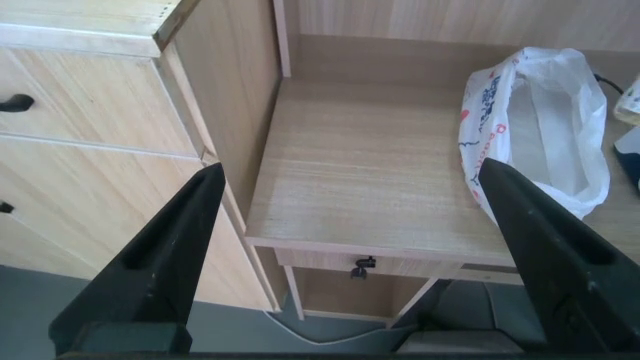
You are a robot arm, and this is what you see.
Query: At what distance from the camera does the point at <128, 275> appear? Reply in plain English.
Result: Estimated at 7.9 centimeters.
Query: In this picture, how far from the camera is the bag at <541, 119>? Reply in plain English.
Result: Looks like 53.7 centimeters.
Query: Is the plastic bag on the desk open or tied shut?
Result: Open
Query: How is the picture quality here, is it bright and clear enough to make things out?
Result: It is moderately lit and a little soft, but the main things are clear enough to make out.
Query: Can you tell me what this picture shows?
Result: Two dark gripper fingers reach toward a light wooden desk with a white plastic bag on it, next to a wooden unit with dark handles.
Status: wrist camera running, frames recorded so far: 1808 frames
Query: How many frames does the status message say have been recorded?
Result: It says 1808 frames have been recorded so far.
